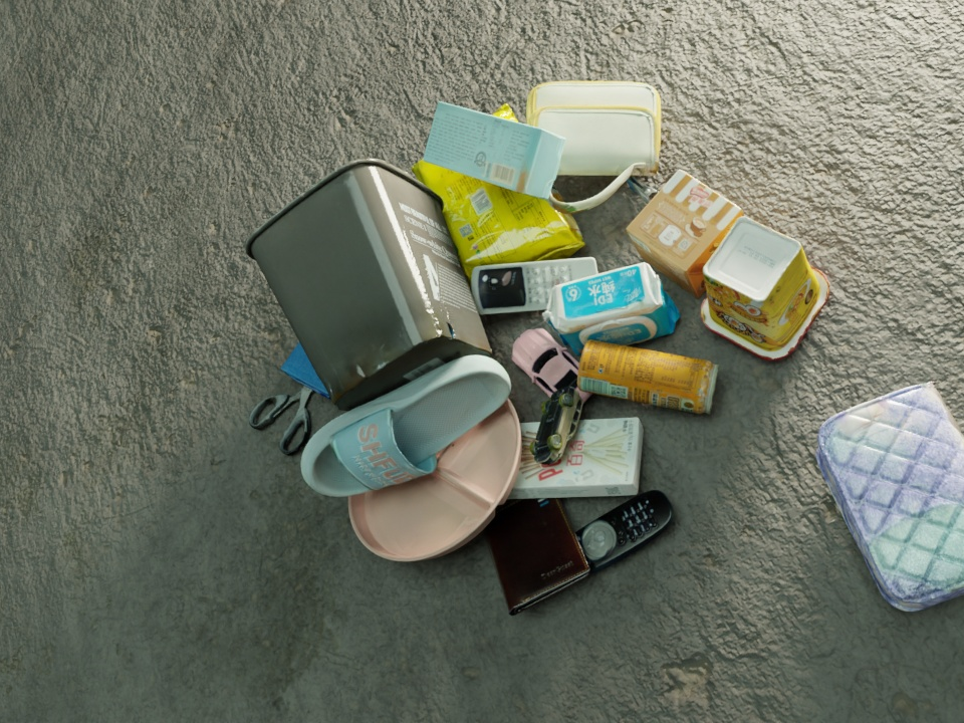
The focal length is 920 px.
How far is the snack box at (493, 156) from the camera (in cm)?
108.0
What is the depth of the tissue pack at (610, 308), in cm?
103.1
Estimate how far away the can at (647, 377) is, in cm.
99.4
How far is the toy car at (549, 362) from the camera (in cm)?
106.4
